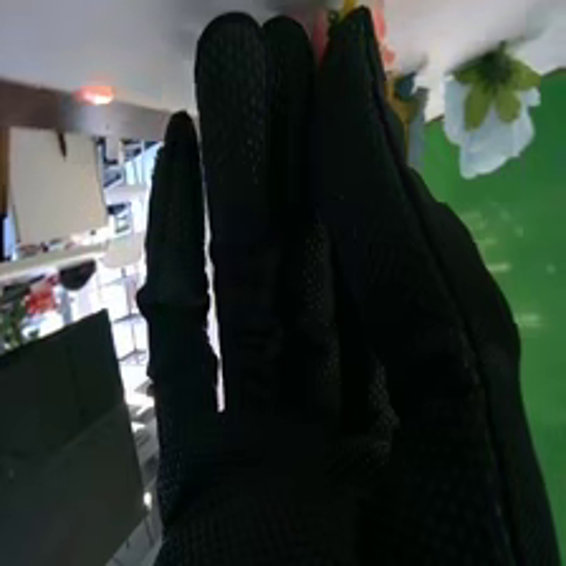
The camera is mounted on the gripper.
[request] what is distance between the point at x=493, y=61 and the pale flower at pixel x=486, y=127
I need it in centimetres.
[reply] 2.3 cm
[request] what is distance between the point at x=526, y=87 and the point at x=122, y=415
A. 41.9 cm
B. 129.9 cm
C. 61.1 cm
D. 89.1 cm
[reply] D
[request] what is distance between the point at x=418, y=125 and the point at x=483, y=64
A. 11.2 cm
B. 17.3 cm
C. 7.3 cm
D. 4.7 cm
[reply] D
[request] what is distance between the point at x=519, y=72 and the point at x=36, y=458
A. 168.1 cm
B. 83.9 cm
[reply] B
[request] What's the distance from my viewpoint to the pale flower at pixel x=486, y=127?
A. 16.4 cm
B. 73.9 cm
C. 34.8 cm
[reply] A
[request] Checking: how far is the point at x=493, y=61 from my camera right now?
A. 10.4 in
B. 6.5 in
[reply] B
